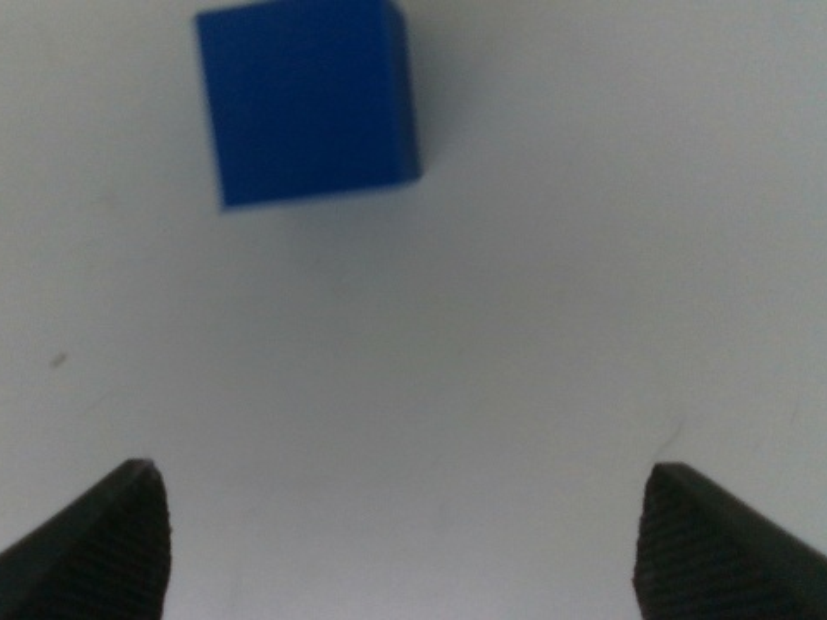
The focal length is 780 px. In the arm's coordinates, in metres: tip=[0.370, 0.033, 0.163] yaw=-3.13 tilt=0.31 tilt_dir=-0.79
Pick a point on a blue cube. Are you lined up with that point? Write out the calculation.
Blue cube: at (302, 57)
Going straight down, the gripper lands at: (478, 343)
Offset right in the picture ~ -0.044 m
Offset up in the picture ~ 0.086 m
Picture right, in the arm's axes = (cos(yaw), sin(yaw)) = (cos(-3.13), sin(-3.13)) = (-1.000, -0.012)
Picture up, in the arm's axes = (-sin(yaw), cos(yaw)) = (0.012, -1.000)
Move = offset right * picture right + offset up * picture up = -0.044 * (-1.000, -0.012) + 0.086 * (0.012, -1.000) = (0.045, -0.085) m
Target = tip + move = (0.370, 0.033) + (0.045, -0.085) = (0.415, -0.052) m
Length of the move = sqrt(0.045**2 + (-0.085)**2) = 0.096 m
Lined up (within 0.02 m)? 0.096 >= 0.02, so no
